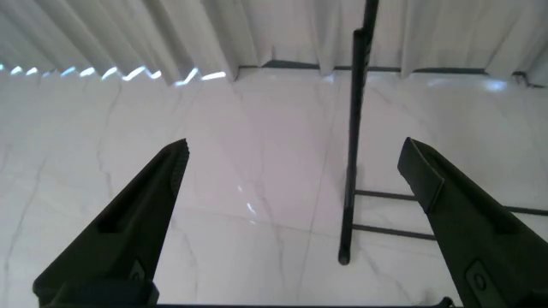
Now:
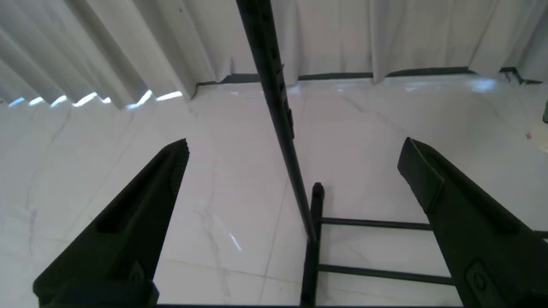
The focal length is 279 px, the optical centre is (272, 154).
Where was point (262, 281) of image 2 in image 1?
[308, 235]
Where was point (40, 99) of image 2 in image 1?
[92, 70]
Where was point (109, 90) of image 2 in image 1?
[162, 68]
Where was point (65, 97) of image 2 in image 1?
[115, 70]
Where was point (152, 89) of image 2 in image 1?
[199, 68]
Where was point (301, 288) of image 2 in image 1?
[340, 241]
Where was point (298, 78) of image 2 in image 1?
[333, 68]
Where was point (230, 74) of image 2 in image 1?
[271, 60]
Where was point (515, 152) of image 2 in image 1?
[515, 146]
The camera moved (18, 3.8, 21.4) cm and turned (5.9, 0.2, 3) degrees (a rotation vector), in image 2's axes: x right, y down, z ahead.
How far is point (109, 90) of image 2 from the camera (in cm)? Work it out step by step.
In image 1: (162, 68)
Lens distortion: small
With the camera's turn undone = (162, 68) rotated by (-5.9, -0.2, -3) degrees = (160, 104)
Shift in x = 160 − 109 = 51 px
Pixels from centre = 160 − 272 = -112 px
Depth = (focal length × move right − pixels from centre × move ahead) / shift = (279 × 18 − (-112) × 21.4) / 51 = (5022 − (-2396.8)) / 51 = 7418.8 / 51 = 145.5 cm
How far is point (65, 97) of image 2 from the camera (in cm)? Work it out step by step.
In image 1: (115, 70)
Lens distortion: small
With the camera's turn undone = (115, 70) rotated by (-5.9, -0.2, -3) degrees = (114, 108)
Shift in x = 114 − 65 = 49 px
Pixels from centre = 114 − 272 = -158 px
Depth = (focal length × move right − pixels from centre × move ahead) / shift = (279 × 18 − (-158) × 21.4) / 49 = (5022 − (-3381.2)) / 49 = 8403.2 / 49 = 171.5 cm
